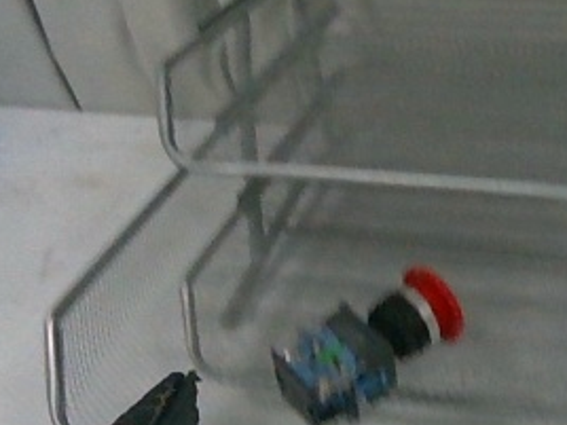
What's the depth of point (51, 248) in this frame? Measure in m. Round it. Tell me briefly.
I'd estimate 0.66 meters.
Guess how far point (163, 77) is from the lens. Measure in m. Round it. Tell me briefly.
0.42 meters.
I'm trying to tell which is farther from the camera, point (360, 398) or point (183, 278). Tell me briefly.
Looks like point (183, 278).
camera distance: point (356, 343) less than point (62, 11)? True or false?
True.
